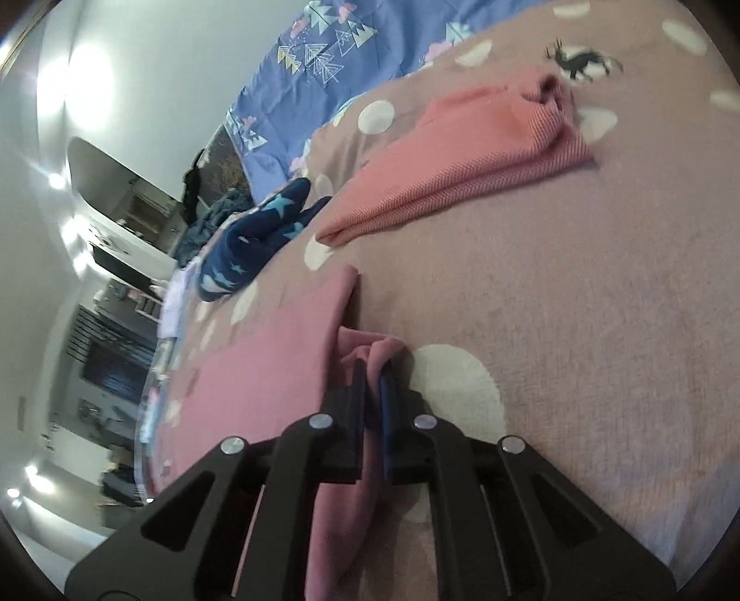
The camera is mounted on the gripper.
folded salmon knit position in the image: (463,162)
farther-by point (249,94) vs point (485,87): 57.8 cm
